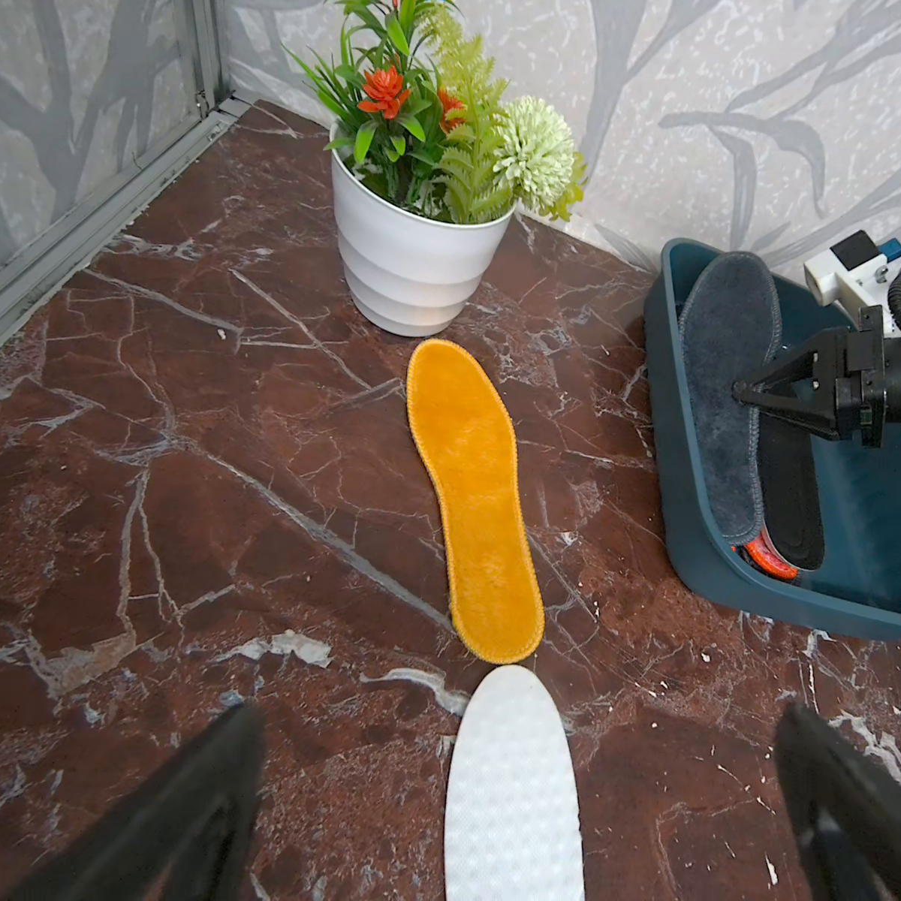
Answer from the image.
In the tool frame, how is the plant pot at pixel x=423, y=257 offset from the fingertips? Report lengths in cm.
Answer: In the end effector's own frame, reaching the plant pot at pixel x=423, y=257 takes a move of 6.7 cm to the left, 4.2 cm up and 28.8 cm forward.
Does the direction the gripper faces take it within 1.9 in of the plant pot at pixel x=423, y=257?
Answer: no
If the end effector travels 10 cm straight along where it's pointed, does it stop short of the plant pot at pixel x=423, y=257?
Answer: yes
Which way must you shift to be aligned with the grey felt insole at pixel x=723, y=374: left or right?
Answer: Right, I think.
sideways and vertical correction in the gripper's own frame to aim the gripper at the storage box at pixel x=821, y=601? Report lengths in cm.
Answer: To center the storage box at pixel x=821, y=601 on the tool axis, the gripper moves 18.8 cm to the right and 13.8 cm down.
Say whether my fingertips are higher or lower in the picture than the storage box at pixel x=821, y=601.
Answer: The fingertips are lower in the picture.
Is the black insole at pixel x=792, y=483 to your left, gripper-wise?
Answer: no
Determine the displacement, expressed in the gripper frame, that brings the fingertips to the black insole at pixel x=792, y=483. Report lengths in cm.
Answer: In the end effector's own frame, reaching the black insole at pixel x=792, y=483 takes a move of 23.0 cm to the right, 13.3 cm down and 31.1 cm forward.
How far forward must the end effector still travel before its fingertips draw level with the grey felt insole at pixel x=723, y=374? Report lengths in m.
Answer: Close to 0.352 m.
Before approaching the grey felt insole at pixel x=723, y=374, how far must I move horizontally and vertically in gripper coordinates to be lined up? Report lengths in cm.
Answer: It's 17.2 cm to the right and 5.6 cm down.
